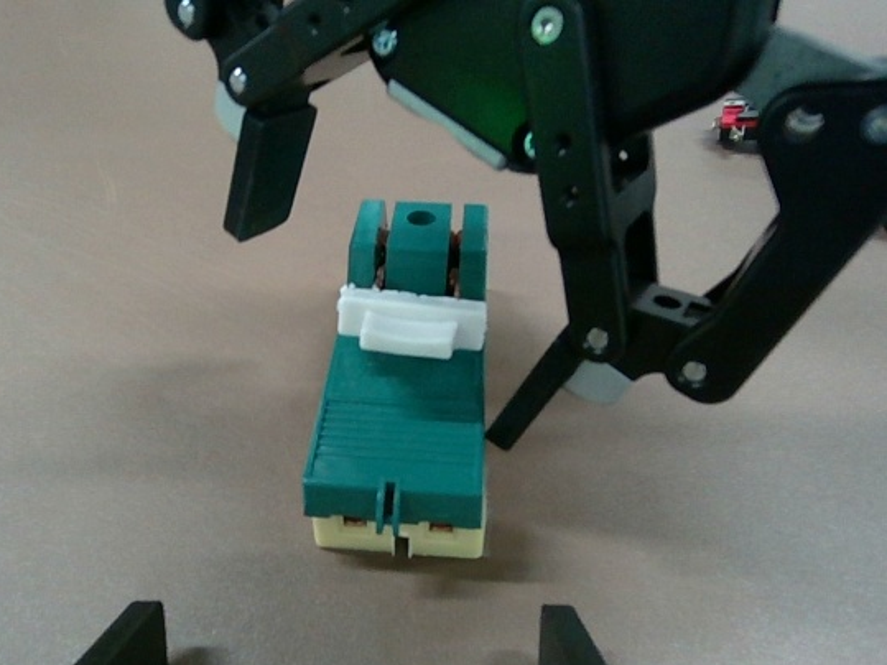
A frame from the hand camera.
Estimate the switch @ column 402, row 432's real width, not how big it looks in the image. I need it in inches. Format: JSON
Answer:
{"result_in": 1.7}
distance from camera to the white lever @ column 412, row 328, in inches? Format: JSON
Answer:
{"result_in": 6.2}
